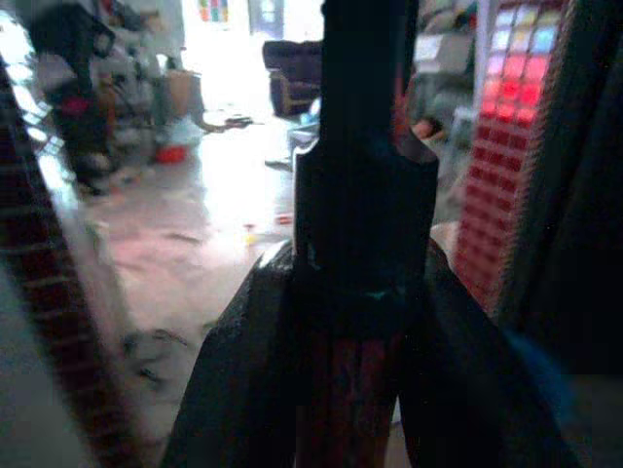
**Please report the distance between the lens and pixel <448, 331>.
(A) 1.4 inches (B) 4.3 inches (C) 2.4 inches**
C

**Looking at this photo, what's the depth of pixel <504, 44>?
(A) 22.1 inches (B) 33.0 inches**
B

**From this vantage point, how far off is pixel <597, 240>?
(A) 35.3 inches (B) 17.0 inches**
A

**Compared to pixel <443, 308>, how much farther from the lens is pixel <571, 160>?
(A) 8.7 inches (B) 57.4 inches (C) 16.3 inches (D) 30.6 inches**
D

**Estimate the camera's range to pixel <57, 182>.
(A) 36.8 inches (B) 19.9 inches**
B

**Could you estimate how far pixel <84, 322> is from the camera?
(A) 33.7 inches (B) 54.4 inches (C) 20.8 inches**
C

